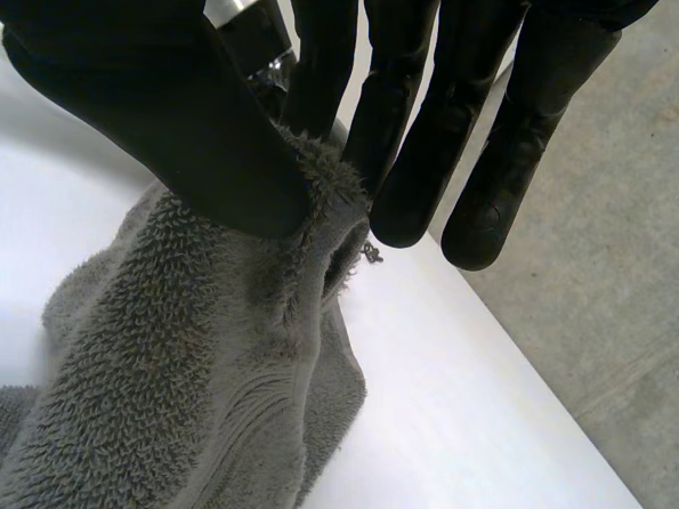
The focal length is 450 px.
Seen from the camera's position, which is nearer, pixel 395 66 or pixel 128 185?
pixel 395 66

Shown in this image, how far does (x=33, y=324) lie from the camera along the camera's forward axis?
0.813 feet

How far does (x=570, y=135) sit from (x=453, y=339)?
1.472 ft

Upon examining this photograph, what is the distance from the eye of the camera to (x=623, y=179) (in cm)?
70.5

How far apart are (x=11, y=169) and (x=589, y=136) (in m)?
0.806

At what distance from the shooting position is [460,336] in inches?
24.60

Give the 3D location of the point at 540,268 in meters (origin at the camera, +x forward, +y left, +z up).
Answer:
(0.768, -0.342, -0.025)

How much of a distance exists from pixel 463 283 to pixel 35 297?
0.710m

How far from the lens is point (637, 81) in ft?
2.380

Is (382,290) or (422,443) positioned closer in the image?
(422,443)

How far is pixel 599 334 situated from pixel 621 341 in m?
0.030

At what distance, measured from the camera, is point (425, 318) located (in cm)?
58.8

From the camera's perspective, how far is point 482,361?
604mm

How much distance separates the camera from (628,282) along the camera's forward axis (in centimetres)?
66.5

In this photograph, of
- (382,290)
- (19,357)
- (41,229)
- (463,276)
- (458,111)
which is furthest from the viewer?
(463,276)

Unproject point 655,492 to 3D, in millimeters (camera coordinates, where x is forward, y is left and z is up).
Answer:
(582, -411, -309)

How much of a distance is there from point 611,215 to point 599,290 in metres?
0.121

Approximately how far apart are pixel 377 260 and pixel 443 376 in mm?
202

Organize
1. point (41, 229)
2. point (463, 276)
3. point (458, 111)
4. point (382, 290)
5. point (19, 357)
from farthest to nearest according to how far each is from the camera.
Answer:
1. point (463, 276)
2. point (382, 290)
3. point (41, 229)
4. point (19, 357)
5. point (458, 111)

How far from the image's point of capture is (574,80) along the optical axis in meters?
0.105

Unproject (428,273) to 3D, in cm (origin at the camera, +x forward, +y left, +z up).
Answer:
(75.6, -14.9, -3.2)

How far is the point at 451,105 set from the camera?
0.125 metres
